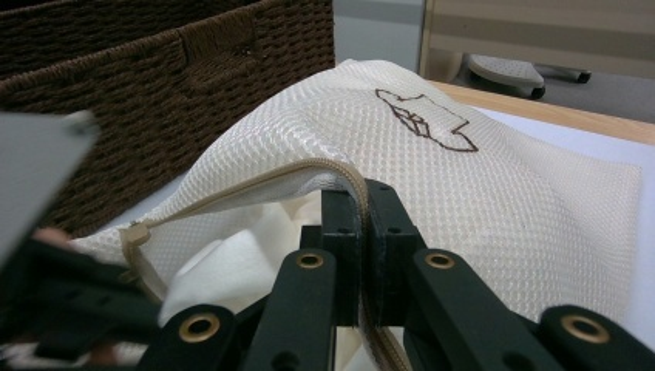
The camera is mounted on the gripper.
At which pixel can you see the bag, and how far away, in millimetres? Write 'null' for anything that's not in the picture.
340,173, 98 millimetres

